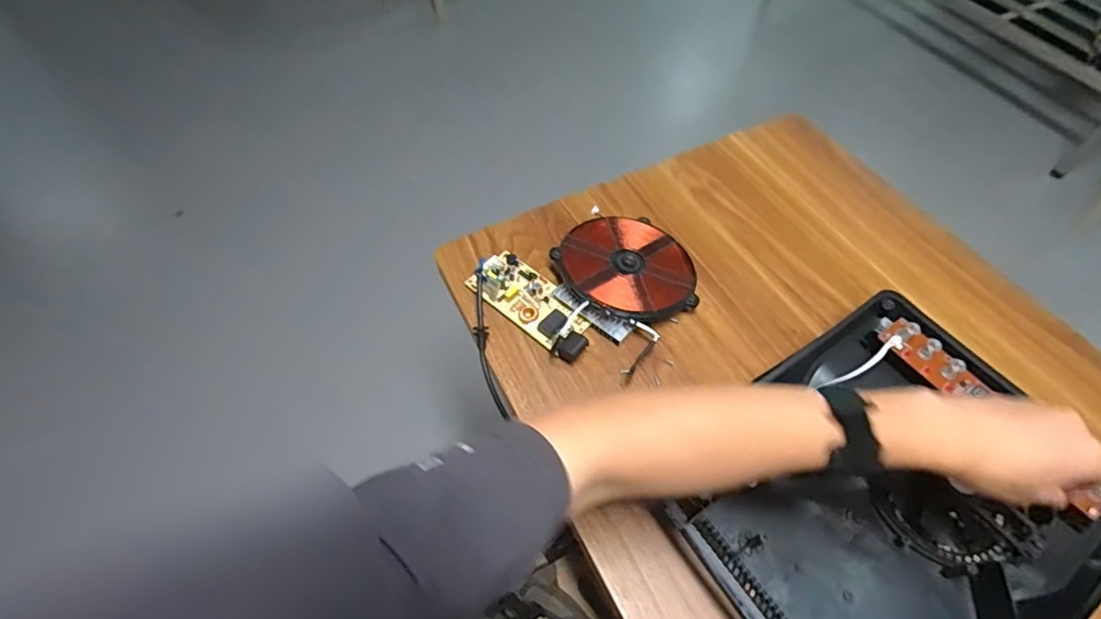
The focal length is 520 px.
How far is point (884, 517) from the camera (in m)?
0.42
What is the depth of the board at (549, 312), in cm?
57.4
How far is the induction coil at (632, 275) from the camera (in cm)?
60.1
